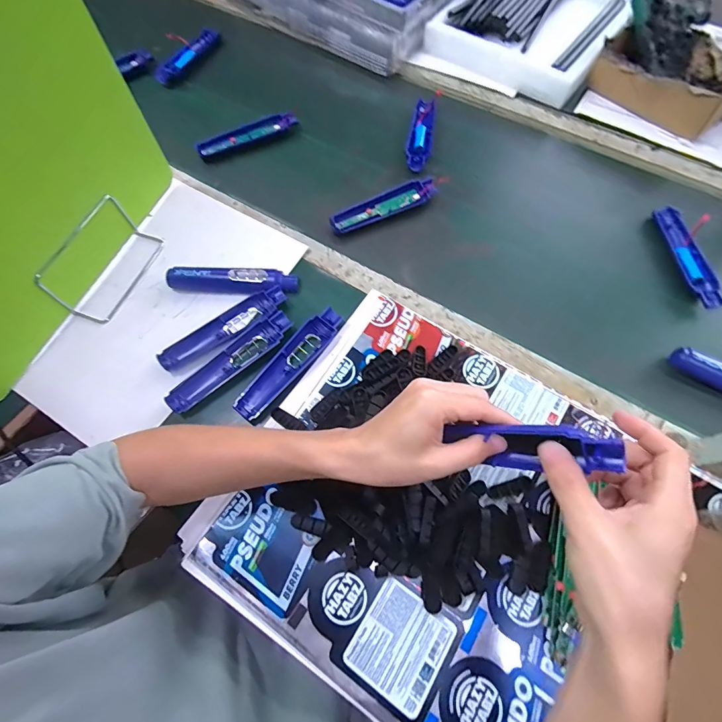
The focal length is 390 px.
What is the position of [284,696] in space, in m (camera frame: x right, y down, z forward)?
(-0.078, 0.340, 0.398)

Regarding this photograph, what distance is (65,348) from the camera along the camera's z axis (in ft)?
1.663

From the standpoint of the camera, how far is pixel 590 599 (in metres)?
0.237

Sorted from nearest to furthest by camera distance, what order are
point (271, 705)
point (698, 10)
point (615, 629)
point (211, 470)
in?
1. point (615, 629)
2. point (211, 470)
3. point (271, 705)
4. point (698, 10)

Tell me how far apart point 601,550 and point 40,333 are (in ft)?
2.267

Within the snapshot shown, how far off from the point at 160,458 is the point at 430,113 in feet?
2.237

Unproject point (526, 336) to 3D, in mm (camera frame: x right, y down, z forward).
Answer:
(228, -34, 539)

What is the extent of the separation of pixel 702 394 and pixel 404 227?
439 millimetres

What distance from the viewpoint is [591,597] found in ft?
0.776

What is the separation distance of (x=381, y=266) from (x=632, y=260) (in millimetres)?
366

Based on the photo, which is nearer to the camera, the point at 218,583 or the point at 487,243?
the point at 218,583

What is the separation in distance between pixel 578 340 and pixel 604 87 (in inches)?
18.00

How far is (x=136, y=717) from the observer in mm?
266

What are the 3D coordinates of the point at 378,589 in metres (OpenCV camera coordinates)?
(0.017, 0.225, 0.386)

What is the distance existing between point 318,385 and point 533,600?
0.314 meters

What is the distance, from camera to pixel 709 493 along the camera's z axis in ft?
1.380

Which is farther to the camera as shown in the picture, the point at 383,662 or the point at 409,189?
the point at 409,189

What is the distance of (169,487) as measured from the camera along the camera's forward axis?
344 mm

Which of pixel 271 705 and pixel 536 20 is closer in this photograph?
pixel 271 705

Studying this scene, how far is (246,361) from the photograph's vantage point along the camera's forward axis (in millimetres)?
495

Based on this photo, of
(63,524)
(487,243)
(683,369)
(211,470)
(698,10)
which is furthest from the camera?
(698,10)

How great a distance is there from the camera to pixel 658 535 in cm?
23.4

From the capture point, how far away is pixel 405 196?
0.594m
